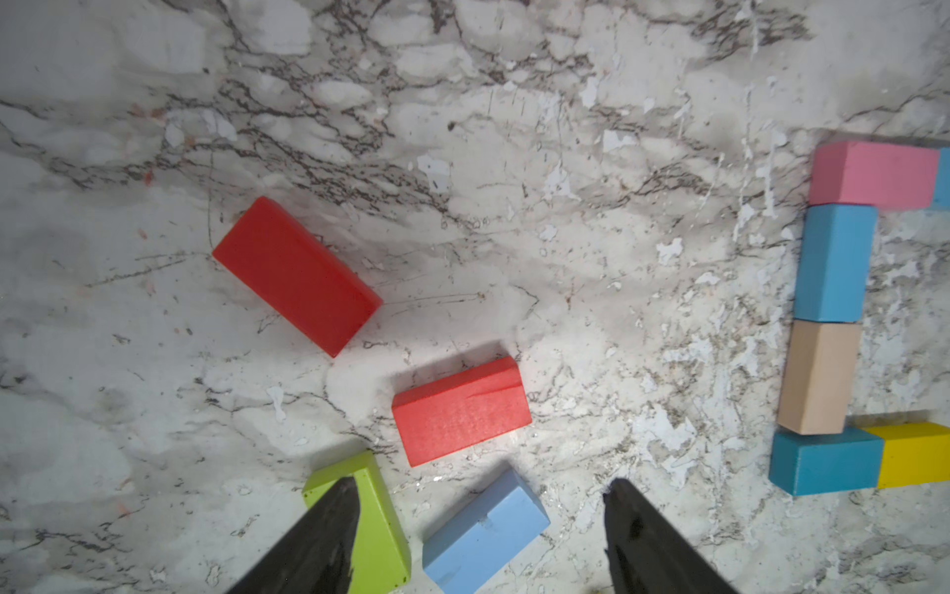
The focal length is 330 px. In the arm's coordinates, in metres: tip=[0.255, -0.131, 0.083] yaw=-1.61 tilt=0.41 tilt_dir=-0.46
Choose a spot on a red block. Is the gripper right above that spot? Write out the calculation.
Red block: pixel (268, 250)
Spot straight below the gripper: (457, 406)
Error right in the picture ≈ -0.076 m
Error up in the picture ≈ 0.066 m
Picture right, in the arm's axes = (cos(yaw), sin(yaw)) = (cos(-1.61), sin(-1.61)) = (-0.039, -0.999)
Picture up, in the arm's axes = (-sin(yaw), cos(yaw)) = (0.999, -0.039)
Move = error right × picture right + error up × picture up = -0.076 × (-0.039, -0.999) + 0.066 × (0.999, -0.039) = (0.069, 0.073) m
Goal = tip + move = (0.255, -0.131) + (0.069, 0.073) = (0.324, -0.058) m
Distance to move = √(0.069² + 0.073²) = 0.100 m
Lined up (within 0.02 m)? 0.100 ≥ 0.02, so no
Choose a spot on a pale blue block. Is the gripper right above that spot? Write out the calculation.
Pale blue block: pixel (502, 520)
Spot straight below the gripper: (457, 406)
Error right in the picture ≈ 0.021 m
Error up in the picture ≈ -0.057 m
Picture right, in the arm's axes = (cos(yaw), sin(yaw)) = (cos(-1.61), sin(-1.61)) = (-0.039, -0.999)
Picture up, in the arm's axes = (-sin(yaw), cos(yaw)) = (0.999, -0.039)
Move = error right × picture right + error up × picture up = 0.021 × (-0.039, -0.999) + (-0.057) × (0.999, -0.039) = (-0.058, -0.019) m
Goal = tip + move = (0.255, -0.131) + (-0.058, -0.019) = (0.197, -0.150) m
Distance to move = √((-0.058)² + (-0.019)²) = 0.061 m
Lined up (within 0.02 m)? 0.061 ≥ 0.02, so no
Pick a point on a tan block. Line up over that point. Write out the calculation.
Tan block: pixel (823, 349)
Spot straight below the gripper: (457, 406)
Error right in the picture ≈ 0.199 m
Error up in the picture ≈ 0.018 m
Picture right, in the arm's axes = (cos(yaw), sin(yaw)) = (cos(-1.61), sin(-1.61)) = (-0.039, -0.999)
Picture up, in the arm's axes = (-sin(yaw), cos(yaw)) = (0.999, -0.039)
Move = error right × picture right + error up × picture up = 0.199 × (-0.039, -0.999) + 0.018 × (0.999, -0.039) = (0.010, -0.200) m
Goal = tip + move = (0.255, -0.131) + (0.010, -0.200) = (0.265, -0.331) m
Distance to move = √(0.010² + (-0.200)²) = 0.200 m
Already lined up (within 0.02 m)? 0.200 ≥ 0.02, so no
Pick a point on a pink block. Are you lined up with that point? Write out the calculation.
Pink block: pixel (872, 174)
Spot straight below the gripper: (457, 406)
Error right in the picture ≈ 0.216 m
Error up in the picture ≈ 0.105 m
Picture right, in the arm's axes = (cos(yaw), sin(yaw)) = (cos(-1.61), sin(-1.61)) = (-0.039, -0.999)
Picture up, in the arm's axes = (-sin(yaw), cos(yaw)) = (0.999, -0.039)
Move = error right × picture right + error up × picture up = 0.216 × (-0.039, -0.999) + 0.105 × (0.999, -0.039) = (0.096, -0.220) m
Goal = tip + move = (0.255, -0.131) + (0.096, -0.220) = (0.351, -0.351) m
Distance to move = √(0.096² + (-0.220)²) = 0.240 m
Lined up (within 0.02 m)? 0.240 ≥ 0.02, so no
